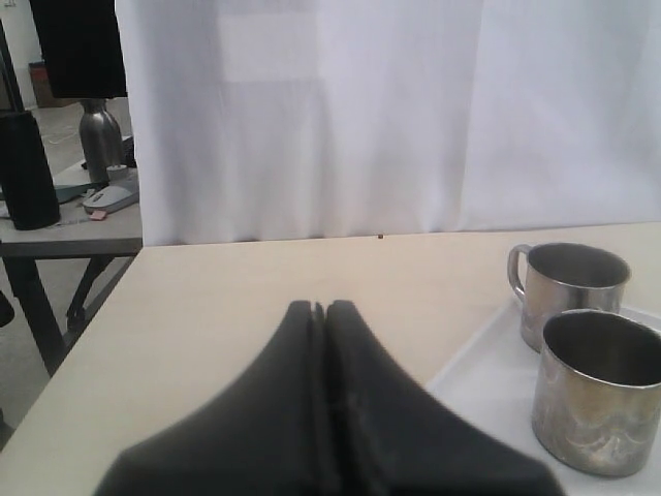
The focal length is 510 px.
the side table @ (62, 243) z distance from camera (inches) = 29
the metal bottle @ (99, 134) camera depth (inches) = 38
straight-line distance the tray @ (485, 377) to the spot at (461, 74) (inches) = 14
the tray @ (485, 377) z-depth (inches) = 17
